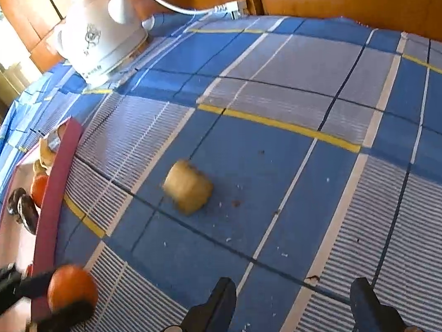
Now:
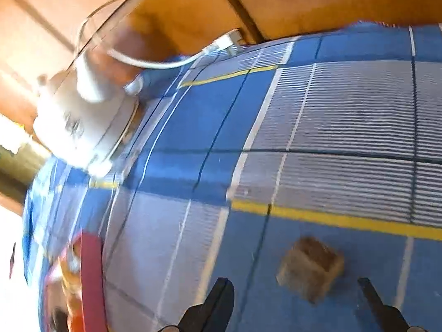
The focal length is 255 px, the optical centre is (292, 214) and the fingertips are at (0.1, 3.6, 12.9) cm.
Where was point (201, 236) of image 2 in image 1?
[169, 124]
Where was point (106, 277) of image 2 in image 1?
[77, 155]
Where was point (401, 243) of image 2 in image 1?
[308, 142]
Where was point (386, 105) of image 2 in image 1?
[330, 66]
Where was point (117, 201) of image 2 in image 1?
[107, 101]
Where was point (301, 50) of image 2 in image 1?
[286, 25]
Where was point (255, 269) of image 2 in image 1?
[198, 147]
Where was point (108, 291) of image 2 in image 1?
[75, 165]
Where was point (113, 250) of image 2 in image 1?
[91, 135]
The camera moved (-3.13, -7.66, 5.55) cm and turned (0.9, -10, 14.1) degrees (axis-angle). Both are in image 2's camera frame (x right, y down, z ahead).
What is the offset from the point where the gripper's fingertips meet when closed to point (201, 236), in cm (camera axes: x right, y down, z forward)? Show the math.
Same point in image 1: (169, 124)
Lens distortion: too large to triangulate
Estimated depth ≈ 19.3 cm
Right of the camera ≈ -7.2 cm
Down from the camera ≈ 1.8 cm
Offset = (right, down, depth) − fingertips = (-7.2, 1.8, 19.3) − (0.1, 3.6, 12.9) = (-7.3, -1.8, 6.4) cm
Is that point where the fingertips would close? no
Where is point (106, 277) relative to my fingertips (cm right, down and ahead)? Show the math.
Same point in image 1: (77, 155)
Lens distortion: too large to triangulate
Estimated depth ≈ 21.8 cm
Right of the camera ≈ -20.4 cm
Down from the camera ≈ 7.0 cm
Offset = (right, down, depth) − fingertips = (-20.4, 7.0, 21.8) − (0.1, 3.6, 12.9) = (-20.5, 3.4, 8.9) cm
Is that point where the fingertips would close? no
